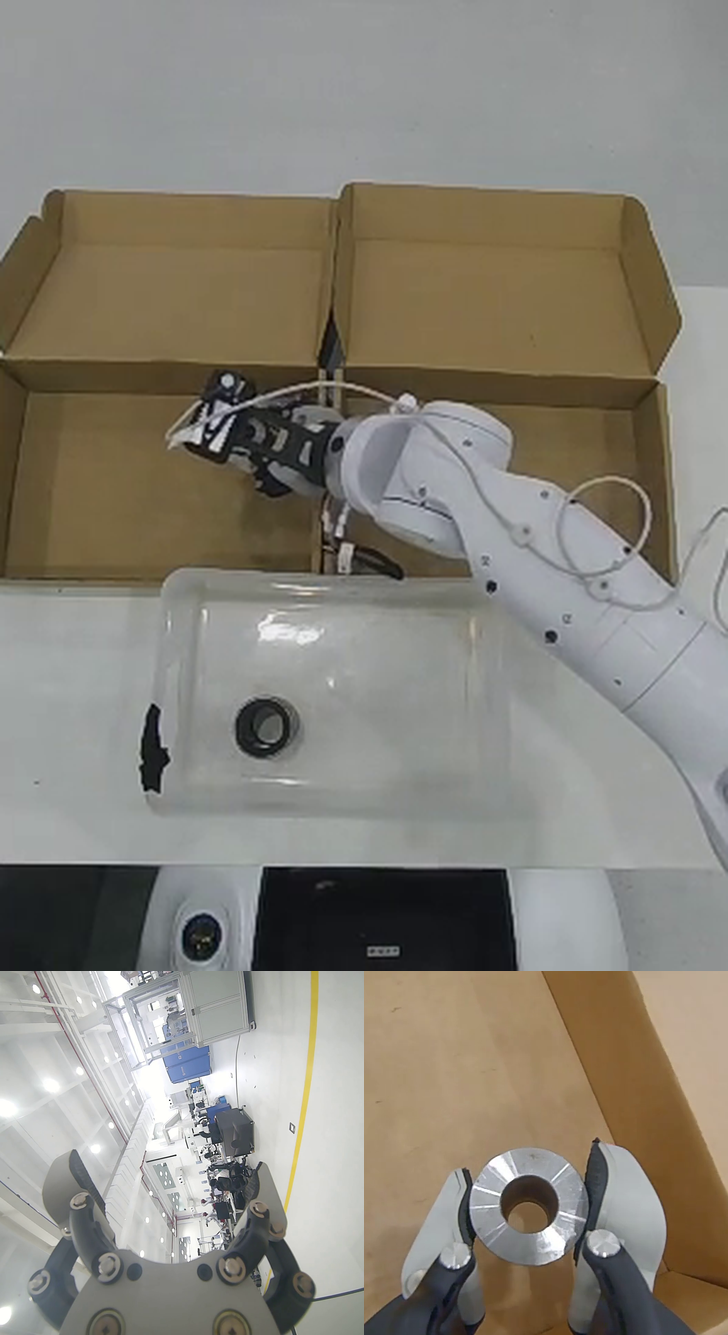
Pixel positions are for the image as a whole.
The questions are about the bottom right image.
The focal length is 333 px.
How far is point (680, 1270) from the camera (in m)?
0.173
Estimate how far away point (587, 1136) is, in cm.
19.2
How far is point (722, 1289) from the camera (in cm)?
13.9
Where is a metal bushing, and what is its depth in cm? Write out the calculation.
Location: (524, 1243)
Edges: (529, 1147), (529, 1265)
Size in the image = 1265 − 1147 = 118 px
True size ≈ 3.9 cm
Distance from the camera = focal length × true size ÷ size in the image = 333 × 3.9 ÷ 118 = 11.0 cm
